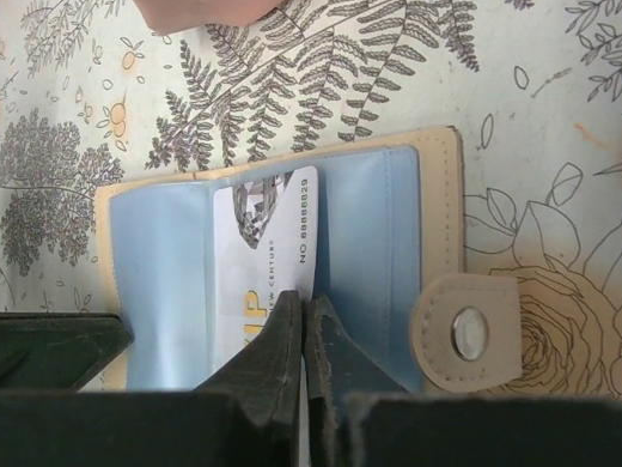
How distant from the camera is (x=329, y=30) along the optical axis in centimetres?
16.7

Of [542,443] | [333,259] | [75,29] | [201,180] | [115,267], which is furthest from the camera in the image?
[75,29]

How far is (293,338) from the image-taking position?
106 mm

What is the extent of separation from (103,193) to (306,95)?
117 mm

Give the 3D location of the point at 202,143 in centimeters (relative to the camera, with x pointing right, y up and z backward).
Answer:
(-4.2, 3.5, -20.0)

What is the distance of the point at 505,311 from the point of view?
12.4cm

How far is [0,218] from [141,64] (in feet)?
0.47

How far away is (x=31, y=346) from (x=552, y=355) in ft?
0.57

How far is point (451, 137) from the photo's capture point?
141 millimetres

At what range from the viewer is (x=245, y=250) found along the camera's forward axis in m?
0.17

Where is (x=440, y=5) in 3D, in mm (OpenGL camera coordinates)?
(36, 64, -145)

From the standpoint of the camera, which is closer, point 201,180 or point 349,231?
point 349,231

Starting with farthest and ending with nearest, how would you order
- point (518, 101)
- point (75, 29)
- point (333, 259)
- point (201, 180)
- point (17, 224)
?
point (17, 224) > point (75, 29) > point (201, 180) > point (333, 259) > point (518, 101)

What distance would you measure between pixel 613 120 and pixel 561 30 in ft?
0.09

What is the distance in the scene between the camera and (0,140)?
30.4cm

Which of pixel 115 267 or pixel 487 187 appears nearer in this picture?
pixel 487 187

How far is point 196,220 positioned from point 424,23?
0.10 meters

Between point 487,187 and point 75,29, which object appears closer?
point 487,187

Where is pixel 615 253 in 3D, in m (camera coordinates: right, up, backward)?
(0.069, -0.004, -0.116)

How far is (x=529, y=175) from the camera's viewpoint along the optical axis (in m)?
0.13

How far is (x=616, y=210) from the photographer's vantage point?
0.382 ft

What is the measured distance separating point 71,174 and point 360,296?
176 mm

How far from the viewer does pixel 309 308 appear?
0.14 m
